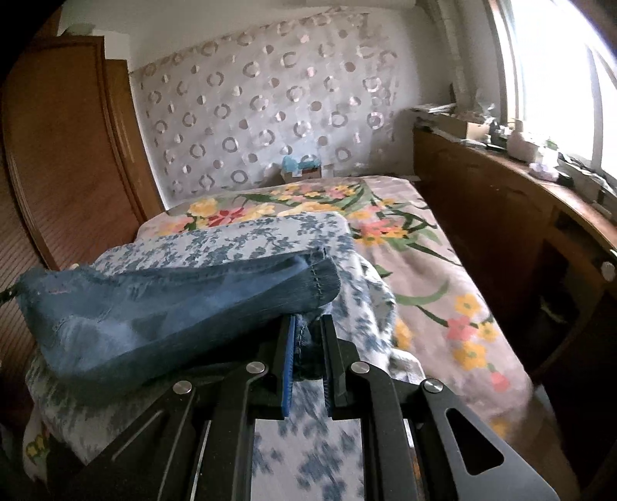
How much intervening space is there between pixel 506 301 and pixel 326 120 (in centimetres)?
186.6

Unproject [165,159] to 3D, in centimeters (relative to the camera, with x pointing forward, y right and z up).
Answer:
(195.7, -138.3, 108.5)

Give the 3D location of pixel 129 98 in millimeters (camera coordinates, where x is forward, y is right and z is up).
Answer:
(1434, -1679, 1639)

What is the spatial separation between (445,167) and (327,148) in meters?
1.008

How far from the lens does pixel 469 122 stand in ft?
3.406

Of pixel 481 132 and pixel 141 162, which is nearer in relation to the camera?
pixel 481 132

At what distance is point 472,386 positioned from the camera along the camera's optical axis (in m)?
0.367

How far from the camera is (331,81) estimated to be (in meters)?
1.538

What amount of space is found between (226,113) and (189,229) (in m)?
1.327

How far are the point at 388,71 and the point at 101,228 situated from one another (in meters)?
2.345

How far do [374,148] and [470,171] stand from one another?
96.2 cm

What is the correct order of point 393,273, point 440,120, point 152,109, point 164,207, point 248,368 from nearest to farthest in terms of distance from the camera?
1. point 248,368
2. point 393,273
3. point 440,120
4. point 152,109
5. point 164,207

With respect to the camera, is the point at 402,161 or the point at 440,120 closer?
the point at 440,120

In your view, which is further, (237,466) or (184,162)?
(184,162)

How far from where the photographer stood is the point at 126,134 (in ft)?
4.981

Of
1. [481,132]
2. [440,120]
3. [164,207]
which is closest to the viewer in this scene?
[481,132]

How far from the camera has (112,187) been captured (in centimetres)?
101.4

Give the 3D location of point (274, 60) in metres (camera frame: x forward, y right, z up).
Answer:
(1.447, -0.234, 1.723)

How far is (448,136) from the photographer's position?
1.251 m

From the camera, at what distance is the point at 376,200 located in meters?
1.076

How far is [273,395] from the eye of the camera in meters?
0.065

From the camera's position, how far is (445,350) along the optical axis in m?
0.455

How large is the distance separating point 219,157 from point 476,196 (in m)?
2.078
